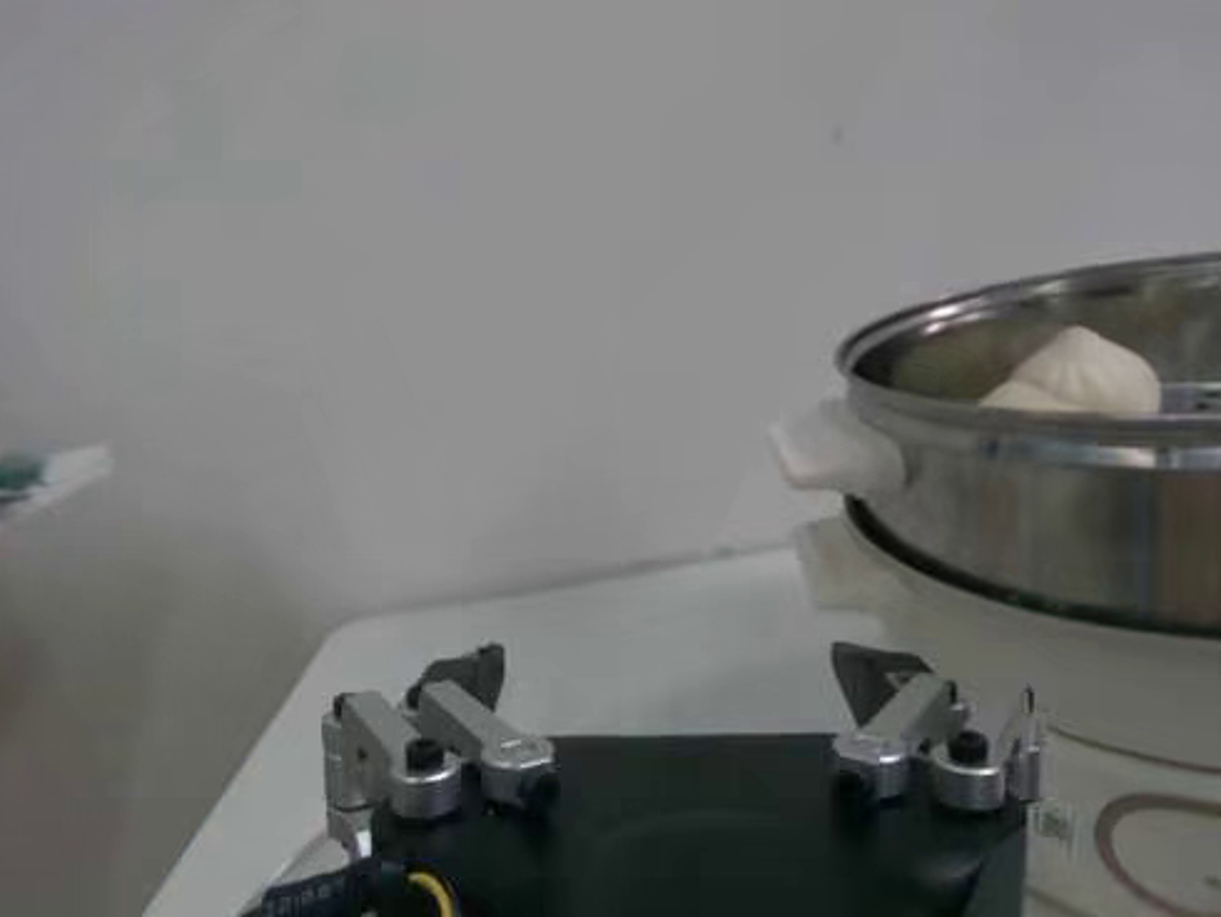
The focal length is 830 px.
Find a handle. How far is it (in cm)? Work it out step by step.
Location: (838, 454)
Endpoints: (788, 479), (883, 434)
Size in the image = sqrt((883 - 788)**2 + (479 - 434)**2) = 105 px
Actual size ~ 4.2 cm
Depth = focal length * actual size / size in the image = 830 * 4.2 / 105 = 33.2 cm
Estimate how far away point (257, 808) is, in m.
0.495
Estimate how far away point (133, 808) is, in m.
0.801
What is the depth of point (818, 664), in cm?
52.8
